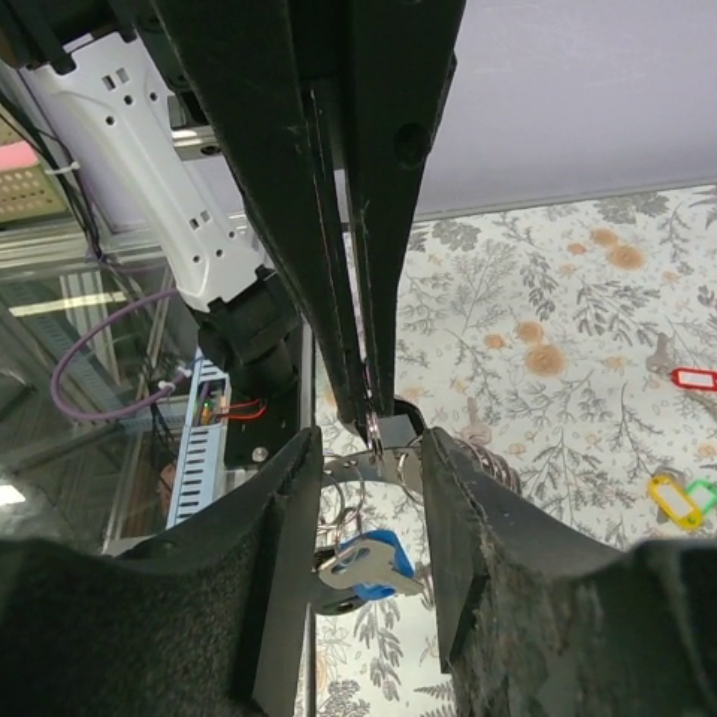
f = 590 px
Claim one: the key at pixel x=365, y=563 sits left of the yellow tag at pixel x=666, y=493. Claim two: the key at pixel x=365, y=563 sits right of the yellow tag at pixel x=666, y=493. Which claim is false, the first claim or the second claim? The second claim.
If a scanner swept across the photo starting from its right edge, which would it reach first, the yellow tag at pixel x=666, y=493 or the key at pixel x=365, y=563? The yellow tag.
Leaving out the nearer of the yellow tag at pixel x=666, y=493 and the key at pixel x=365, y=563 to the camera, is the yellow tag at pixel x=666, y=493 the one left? Yes.
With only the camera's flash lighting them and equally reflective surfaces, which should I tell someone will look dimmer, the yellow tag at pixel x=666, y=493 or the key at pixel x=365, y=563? The yellow tag.
